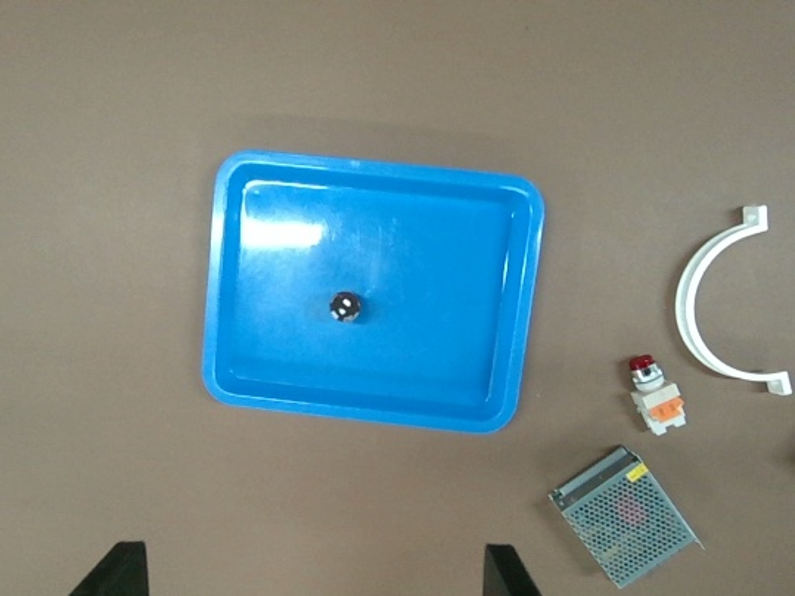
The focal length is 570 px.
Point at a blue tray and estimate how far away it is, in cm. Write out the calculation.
Location: (369, 412)
Endpoints: (209, 272), (531, 309)
Apparent span = sqrt((531 - 209)**2 + (309 - 272)**2) = 324 px
True span ~ 33.2 cm
Distance from the camera = focal length * true span / apparent span = 570 * 33.2 / 324 = 58.4 cm
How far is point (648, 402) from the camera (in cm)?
58.8
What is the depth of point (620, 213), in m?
0.59
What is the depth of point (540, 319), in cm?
60.9
